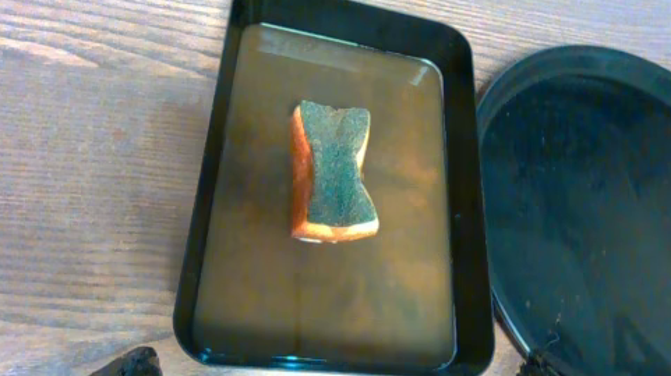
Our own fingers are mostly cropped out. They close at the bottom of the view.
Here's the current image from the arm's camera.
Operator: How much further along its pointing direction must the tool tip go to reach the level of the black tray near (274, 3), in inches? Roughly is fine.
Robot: Only counting the approach direction, the black tray near (274, 3) is forward of the fingertip plane by 12 inches.
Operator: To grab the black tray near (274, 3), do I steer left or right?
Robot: To center on the black tray near (274, 3), the arm must translate left.
